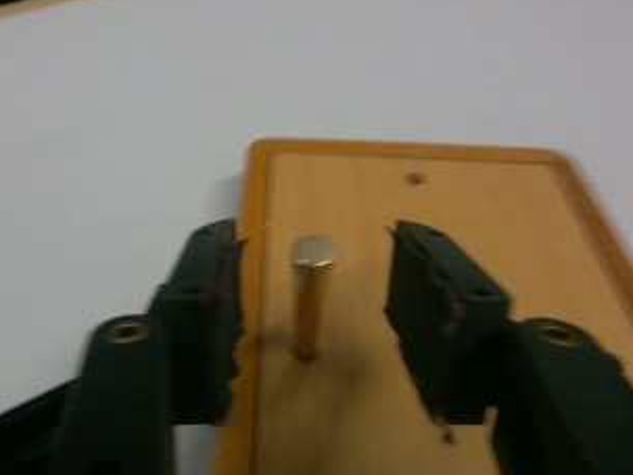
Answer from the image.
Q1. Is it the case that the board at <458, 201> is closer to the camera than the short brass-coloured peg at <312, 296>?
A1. No.

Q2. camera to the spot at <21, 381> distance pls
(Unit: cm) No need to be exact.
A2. 12 cm.

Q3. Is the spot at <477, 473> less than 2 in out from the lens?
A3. No.

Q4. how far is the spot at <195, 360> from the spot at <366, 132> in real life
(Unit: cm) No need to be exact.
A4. 16 cm.

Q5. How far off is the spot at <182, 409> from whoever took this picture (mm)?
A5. 74 mm.

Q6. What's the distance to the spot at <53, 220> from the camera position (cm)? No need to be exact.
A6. 16 cm.

